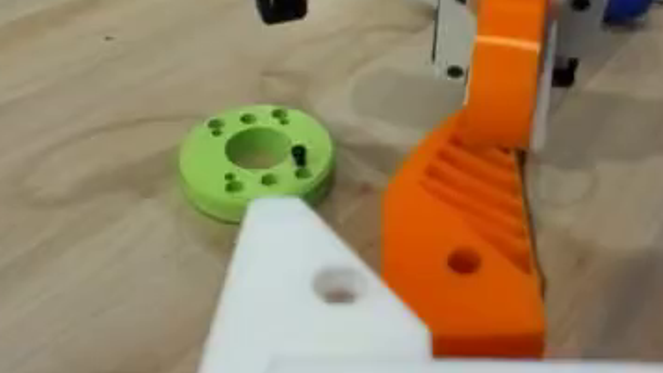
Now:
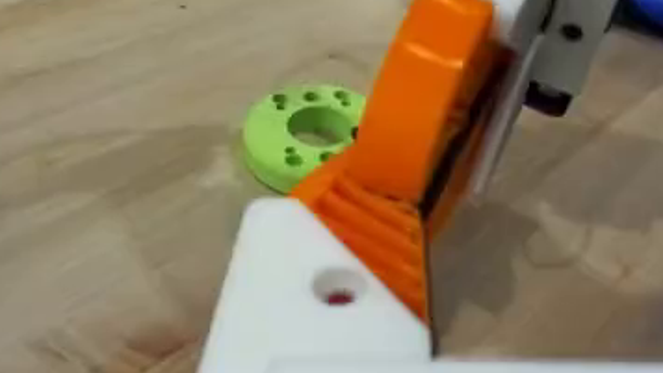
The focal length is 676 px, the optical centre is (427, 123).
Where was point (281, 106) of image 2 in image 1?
[217, 132]
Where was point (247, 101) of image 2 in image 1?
[182, 130]
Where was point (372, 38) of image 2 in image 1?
[308, 53]
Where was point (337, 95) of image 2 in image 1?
[275, 114]
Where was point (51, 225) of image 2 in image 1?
out of view
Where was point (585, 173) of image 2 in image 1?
[533, 166]
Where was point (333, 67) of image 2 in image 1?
[268, 87]
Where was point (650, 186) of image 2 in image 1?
[598, 171]
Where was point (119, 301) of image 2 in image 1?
[60, 355]
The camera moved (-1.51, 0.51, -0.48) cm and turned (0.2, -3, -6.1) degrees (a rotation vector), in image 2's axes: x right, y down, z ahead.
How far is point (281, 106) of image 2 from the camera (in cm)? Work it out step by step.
Same point in image 1: (217, 132)
Lens distortion: small
With the camera's turn undone = (217, 132) rotated by (-0.2, 3, 6.1) degrees = (255, 114)
Shift in x = 255 − 281 = -26 px
Pixels from centre = 255 − 427 = -172 px
Depth = (focal length × move right − pixels from centre × move ahead) / shift = (676 × (-1.51) − (-172) × (-0.48)) / (-26) = (-1020.76 − 82.56) / (-26) = -1103.32 / (-26) = 42.4 cm
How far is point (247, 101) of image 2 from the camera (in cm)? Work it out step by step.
Same point in image 1: (182, 130)
Lens distortion: small
With the camera's turn undone = (182, 130) rotated by (-0.2, 3, 6.1) degrees = (222, 108)
Shift in x = 222 − 247 = -25 px
Pixels from centre = 222 − 427 = -205 px
Depth = (focal length × move right − pixels from centre × move ahead) / shift = (676 × (-1.51) − (-205) × (-0.48)) / (-25) = (-1020.76 − 98.4) / (-25) = -1119.16 / (-25) = 44.8 cm
